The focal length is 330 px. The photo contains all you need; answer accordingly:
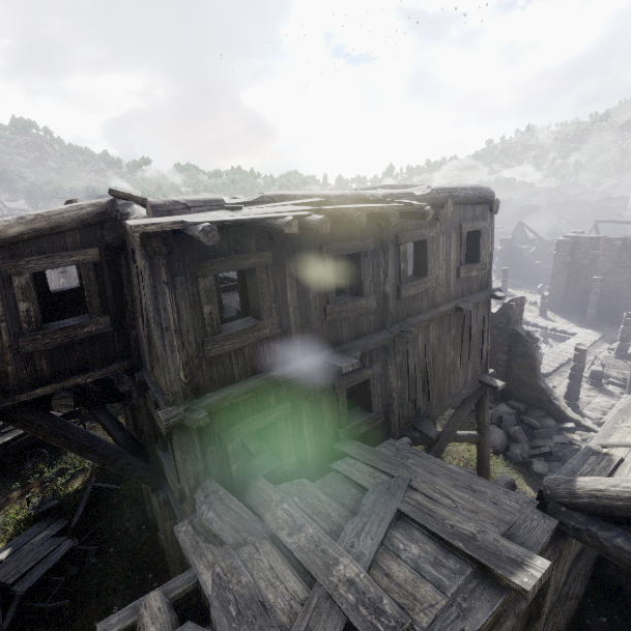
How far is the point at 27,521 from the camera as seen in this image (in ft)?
32.6

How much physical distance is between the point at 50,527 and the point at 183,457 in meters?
8.12

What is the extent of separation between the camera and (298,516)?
4744 mm

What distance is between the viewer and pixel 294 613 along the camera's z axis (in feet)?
11.5

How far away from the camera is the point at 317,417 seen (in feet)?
21.9

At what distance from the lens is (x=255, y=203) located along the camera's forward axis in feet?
16.7

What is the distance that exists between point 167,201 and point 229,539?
15.3ft

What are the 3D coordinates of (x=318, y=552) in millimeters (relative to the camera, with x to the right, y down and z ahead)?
(37, 2878, 4086)

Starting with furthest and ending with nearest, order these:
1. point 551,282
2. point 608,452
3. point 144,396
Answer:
point 551,282
point 144,396
point 608,452

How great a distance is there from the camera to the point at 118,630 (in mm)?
3710

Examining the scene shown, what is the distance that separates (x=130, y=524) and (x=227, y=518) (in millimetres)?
7637

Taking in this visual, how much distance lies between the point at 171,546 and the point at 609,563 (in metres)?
10.9

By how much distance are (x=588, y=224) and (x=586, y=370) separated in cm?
7740

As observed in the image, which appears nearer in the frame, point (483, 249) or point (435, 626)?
point (435, 626)

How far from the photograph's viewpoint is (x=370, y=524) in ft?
14.5

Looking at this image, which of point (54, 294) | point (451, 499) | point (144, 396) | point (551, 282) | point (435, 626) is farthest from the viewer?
point (551, 282)

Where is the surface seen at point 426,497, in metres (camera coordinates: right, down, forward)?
(1.60, 2.62, 4.84)

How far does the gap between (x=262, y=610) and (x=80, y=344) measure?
513 cm

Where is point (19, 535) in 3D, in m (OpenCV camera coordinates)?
(-8.53, 6.30, 9.62)

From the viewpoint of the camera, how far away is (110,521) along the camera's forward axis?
10.1m

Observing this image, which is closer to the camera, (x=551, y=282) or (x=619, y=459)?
(x=619, y=459)

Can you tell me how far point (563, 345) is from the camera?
2291 centimetres

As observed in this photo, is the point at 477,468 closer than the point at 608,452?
No
